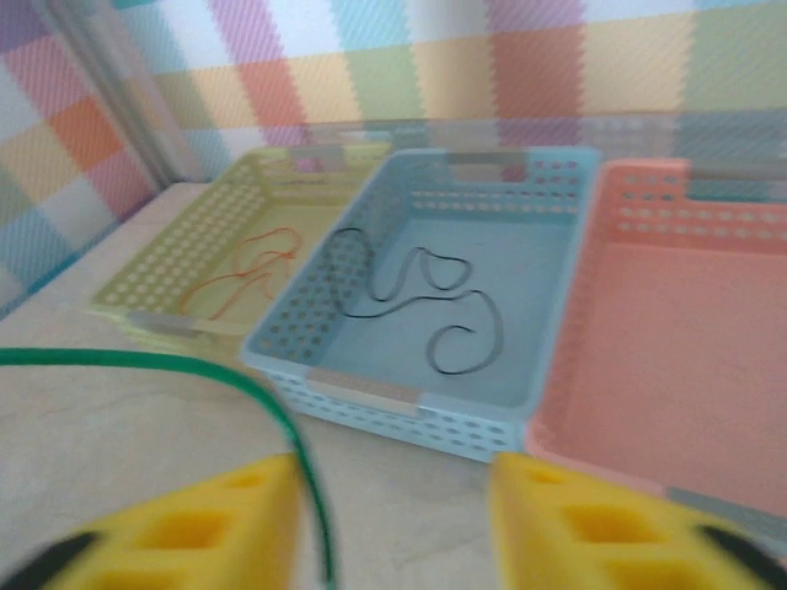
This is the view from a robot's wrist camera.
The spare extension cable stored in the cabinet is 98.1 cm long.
Tell me the gap between the fingertips and the pink basket at (676, 320). A rough figure will do. 36 cm.
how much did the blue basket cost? The photo doesn't show what the blue basket cost.
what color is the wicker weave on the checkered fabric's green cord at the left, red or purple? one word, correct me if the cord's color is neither Green
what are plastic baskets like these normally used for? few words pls holding and sorting small items
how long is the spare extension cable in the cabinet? The spare extension cable is 98.1 cm long.
